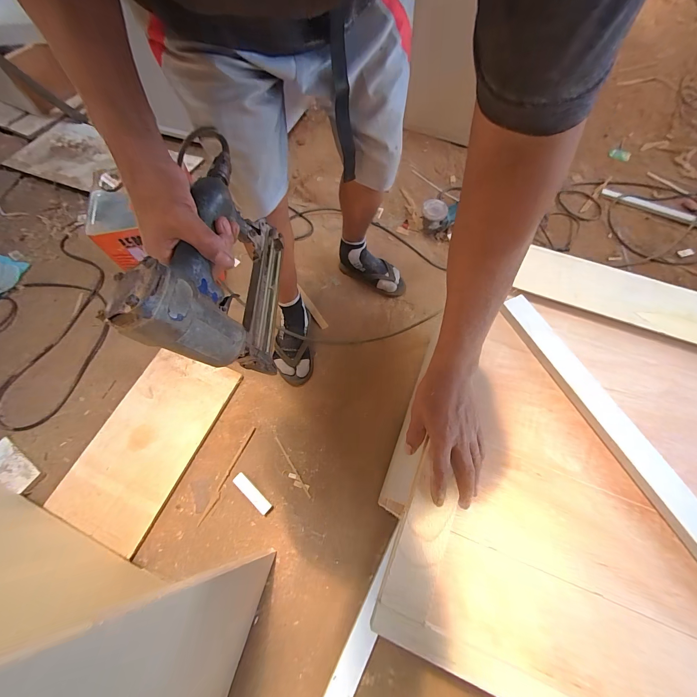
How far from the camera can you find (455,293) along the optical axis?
0.981ft

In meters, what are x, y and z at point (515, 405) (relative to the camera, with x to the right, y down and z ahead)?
(0.233, 0.080, 0.428)

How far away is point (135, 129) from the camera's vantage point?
26.5 centimetres

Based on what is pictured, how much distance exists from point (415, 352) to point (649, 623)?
2.024ft

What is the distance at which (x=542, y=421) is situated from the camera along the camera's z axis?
41.7 centimetres

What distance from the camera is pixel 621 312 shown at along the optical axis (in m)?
0.47

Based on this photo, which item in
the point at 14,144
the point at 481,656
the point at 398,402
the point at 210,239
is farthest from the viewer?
the point at 14,144

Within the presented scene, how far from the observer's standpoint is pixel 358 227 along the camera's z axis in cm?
79.0

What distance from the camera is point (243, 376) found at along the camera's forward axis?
0.83 m

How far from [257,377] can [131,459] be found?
0.34 meters

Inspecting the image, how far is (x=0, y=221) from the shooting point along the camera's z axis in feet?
3.74

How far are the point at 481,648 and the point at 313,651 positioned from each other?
445 millimetres

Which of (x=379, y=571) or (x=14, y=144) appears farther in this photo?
(x=14, y=144)

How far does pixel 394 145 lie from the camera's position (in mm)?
537

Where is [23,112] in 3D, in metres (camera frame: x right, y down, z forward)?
(-1.439, -1.046, 1.359)

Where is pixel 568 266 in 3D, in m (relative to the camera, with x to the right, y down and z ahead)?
(0.357, -0.133, 0.496)

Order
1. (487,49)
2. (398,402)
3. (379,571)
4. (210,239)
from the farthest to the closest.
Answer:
(398,402) > (379,571) > (210,239) > (487,49)

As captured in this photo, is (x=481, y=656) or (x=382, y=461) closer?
(x=481, y=656)

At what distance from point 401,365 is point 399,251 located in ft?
1.49

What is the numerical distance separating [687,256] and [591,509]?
1.22 metres

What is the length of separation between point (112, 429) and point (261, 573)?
0.50 metres

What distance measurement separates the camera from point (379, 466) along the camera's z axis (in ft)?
2.46
